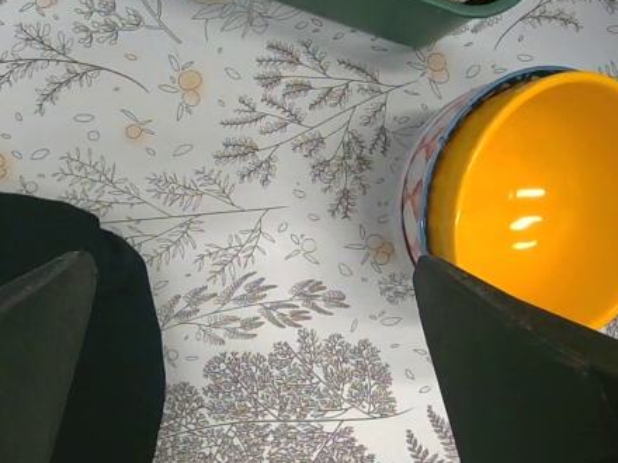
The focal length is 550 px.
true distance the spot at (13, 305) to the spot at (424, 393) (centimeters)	26.3
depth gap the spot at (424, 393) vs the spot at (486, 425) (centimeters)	21.2
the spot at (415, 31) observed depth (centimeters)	27.4
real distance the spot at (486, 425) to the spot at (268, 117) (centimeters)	22.6
